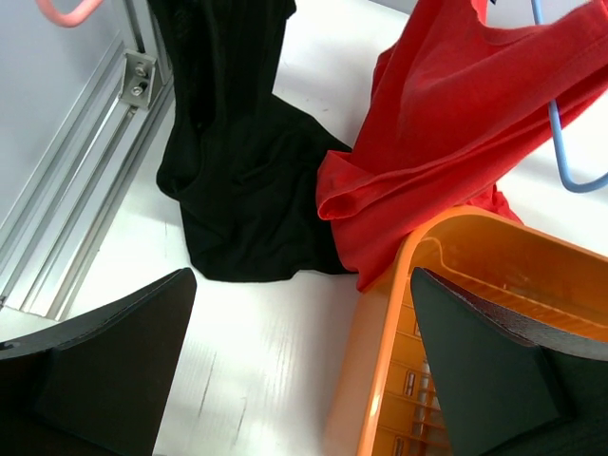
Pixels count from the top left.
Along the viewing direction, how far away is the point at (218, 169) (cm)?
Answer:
34.6 cm
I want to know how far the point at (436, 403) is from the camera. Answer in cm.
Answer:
38.3 cm
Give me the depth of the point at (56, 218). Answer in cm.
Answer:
35.8 cm
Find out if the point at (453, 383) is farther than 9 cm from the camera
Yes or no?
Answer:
Yes
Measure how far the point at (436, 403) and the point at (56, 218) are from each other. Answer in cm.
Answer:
42.3 cm
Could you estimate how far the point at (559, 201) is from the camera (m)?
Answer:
0.542 m
